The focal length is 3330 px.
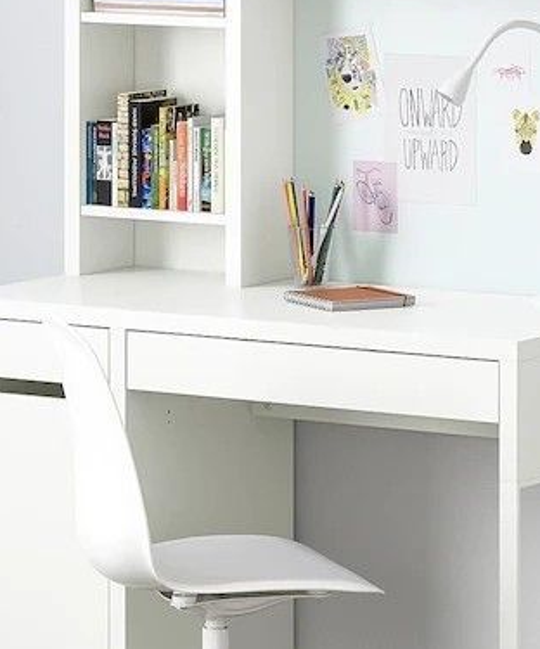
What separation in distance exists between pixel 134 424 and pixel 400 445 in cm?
56

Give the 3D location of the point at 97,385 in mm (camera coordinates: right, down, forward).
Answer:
(-250, 88, 4855)

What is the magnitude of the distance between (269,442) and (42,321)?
590 mm

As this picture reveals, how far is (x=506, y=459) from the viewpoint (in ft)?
16.3

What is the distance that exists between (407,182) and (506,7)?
37 centimetres

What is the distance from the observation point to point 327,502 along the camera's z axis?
19.4ft

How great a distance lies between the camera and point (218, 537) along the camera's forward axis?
5.24 m

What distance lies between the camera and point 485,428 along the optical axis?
529 centimetres

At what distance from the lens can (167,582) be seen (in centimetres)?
483

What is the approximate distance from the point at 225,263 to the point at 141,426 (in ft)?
1.67

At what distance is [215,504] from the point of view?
5685mm

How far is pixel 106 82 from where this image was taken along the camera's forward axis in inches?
234

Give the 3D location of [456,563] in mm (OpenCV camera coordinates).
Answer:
(321, 412, 5751)

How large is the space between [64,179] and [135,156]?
0.19m

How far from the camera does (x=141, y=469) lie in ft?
18.0

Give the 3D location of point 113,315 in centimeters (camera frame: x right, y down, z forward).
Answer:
(-25, -1, 541)

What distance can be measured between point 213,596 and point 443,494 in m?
0.94

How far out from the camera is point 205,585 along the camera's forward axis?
484 centimetres
